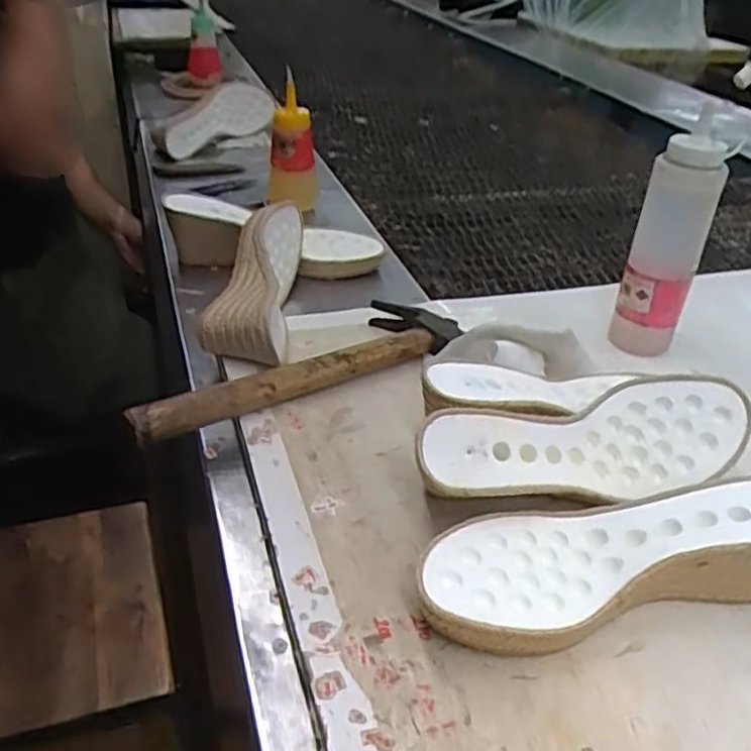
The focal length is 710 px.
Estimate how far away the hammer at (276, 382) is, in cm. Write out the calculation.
Edge pixels: (131, 425), (455, 320)
Real size parallel to the image plane ≈ 28.7 cm
Apparent size = √((455 - 131)² + (425 - 320)²) = 341 px
Distance from the camera = focal length × real size / apparent size = 710 × 28.7 / 341 = 59.8 cm
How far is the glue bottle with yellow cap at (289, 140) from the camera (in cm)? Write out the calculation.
Edge pixels: (289, 66), (289, 201)
Real size parallel to the image plane ≈ 17.1 cm
Apparent size = 201 - 66 = 135 px
Distance from the camera = focal length × real size / apparent size = 710 × 17.1 / 135 = 89.9 cm
